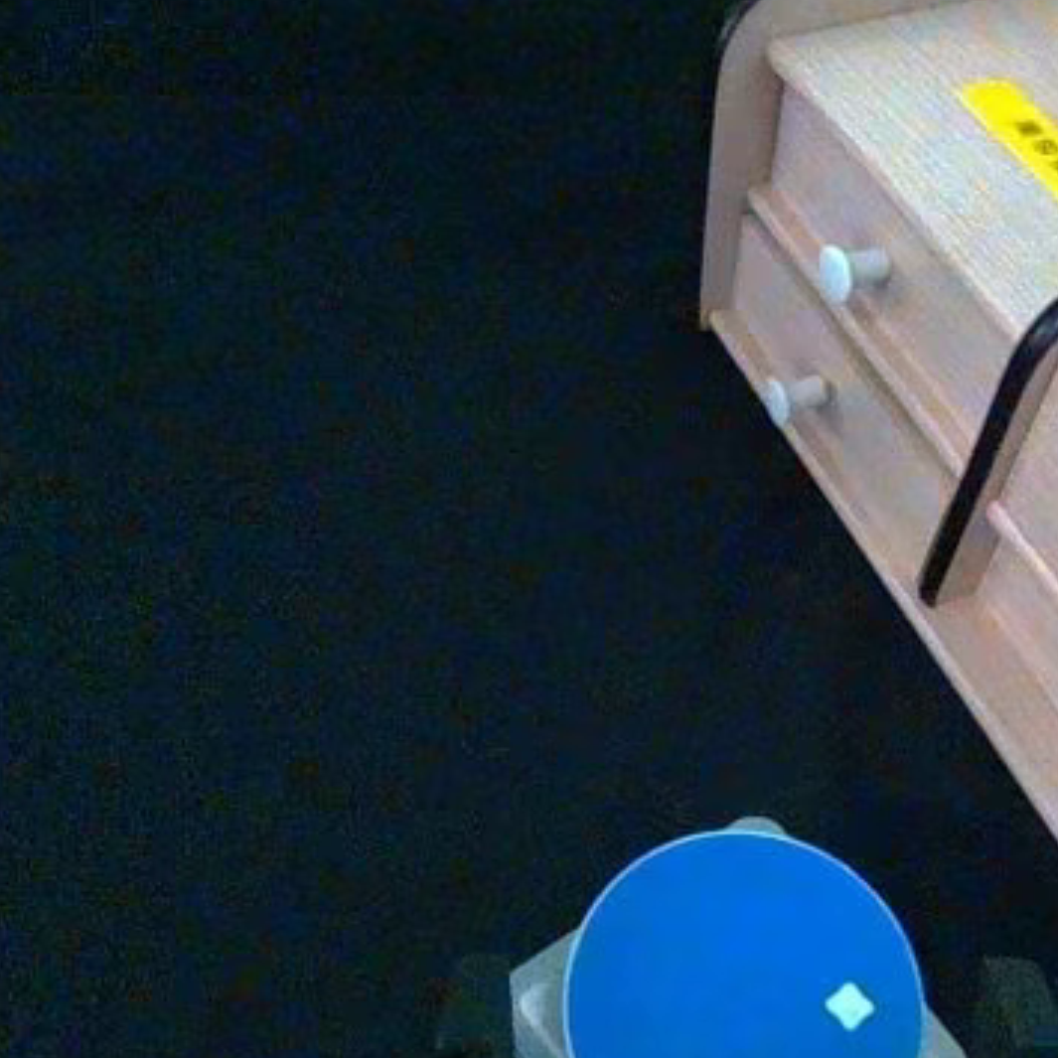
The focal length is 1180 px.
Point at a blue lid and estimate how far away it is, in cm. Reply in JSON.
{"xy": [743, 1008], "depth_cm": 17.2}
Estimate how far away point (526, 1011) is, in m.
0.19
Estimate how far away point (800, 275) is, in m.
0.28
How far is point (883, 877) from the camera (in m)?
0.24
